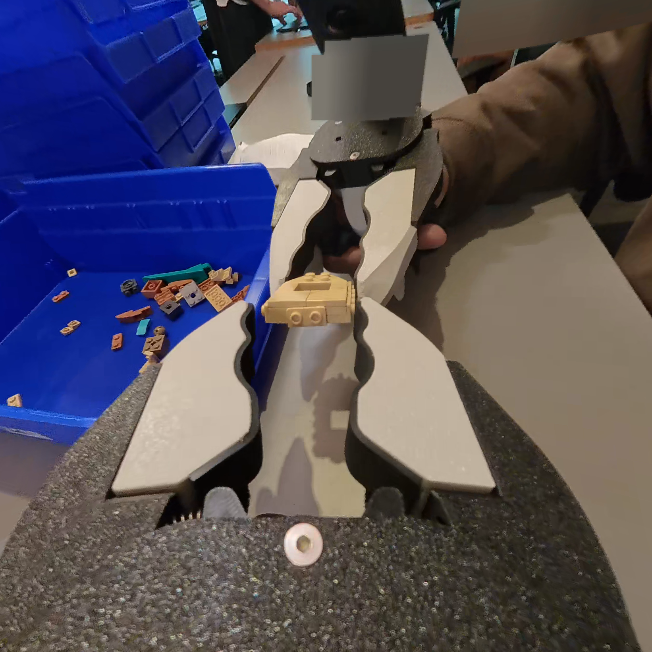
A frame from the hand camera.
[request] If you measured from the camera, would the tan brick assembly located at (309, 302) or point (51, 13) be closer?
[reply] tan brick assembly located at (309, 302)
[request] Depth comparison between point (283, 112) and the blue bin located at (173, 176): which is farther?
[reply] point (283, 112)
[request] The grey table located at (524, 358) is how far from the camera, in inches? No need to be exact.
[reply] 9
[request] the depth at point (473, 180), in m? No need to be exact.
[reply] 0.30
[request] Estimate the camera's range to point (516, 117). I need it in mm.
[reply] 291
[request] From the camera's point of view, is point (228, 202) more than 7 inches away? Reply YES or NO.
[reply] YES.
